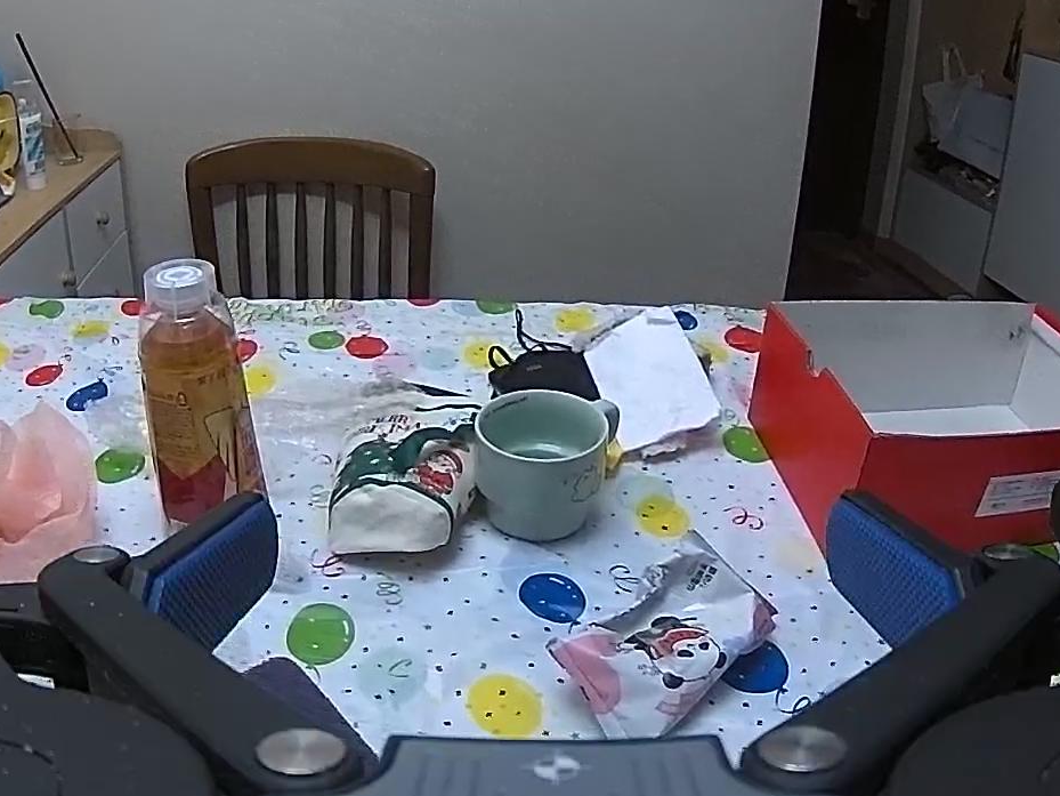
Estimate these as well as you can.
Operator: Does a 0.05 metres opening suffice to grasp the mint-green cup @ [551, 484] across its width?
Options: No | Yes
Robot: No
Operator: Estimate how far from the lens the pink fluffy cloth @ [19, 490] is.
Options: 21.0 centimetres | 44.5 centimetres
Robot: 44.5 centimetres
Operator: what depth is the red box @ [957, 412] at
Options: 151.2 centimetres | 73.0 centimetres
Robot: 73.0 centimetres
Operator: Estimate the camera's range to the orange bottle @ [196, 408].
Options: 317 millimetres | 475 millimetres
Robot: 475 millimetres
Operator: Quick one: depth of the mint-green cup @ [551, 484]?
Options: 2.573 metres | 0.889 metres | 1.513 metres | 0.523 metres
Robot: 0.523 metres
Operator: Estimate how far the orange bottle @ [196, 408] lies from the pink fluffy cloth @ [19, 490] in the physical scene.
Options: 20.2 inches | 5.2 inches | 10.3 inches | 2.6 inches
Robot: 5.2 inches
